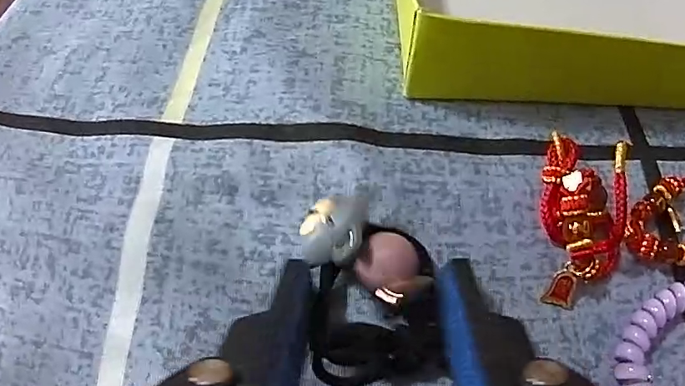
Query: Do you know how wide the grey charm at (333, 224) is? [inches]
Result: 0.6
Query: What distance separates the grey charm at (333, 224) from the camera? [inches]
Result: 4.8
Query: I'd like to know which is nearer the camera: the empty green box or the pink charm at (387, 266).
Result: pink charm
